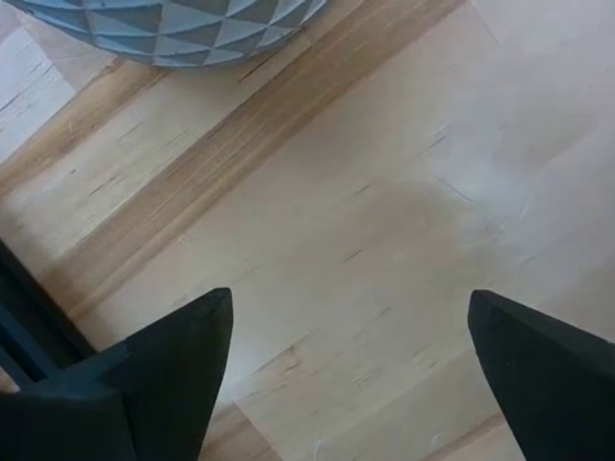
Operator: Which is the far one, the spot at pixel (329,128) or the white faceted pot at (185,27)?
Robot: I'd go with the spot at pixel (329,128).
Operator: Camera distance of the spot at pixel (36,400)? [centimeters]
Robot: Its depth is about 4.2 centimeters.
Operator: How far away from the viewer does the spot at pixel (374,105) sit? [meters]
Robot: Close to 0.173 meters.
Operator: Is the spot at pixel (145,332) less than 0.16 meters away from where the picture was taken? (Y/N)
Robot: Y
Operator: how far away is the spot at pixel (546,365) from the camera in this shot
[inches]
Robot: 3.0 inches, roughly.
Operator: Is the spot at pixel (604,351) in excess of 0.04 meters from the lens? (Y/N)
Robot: Y
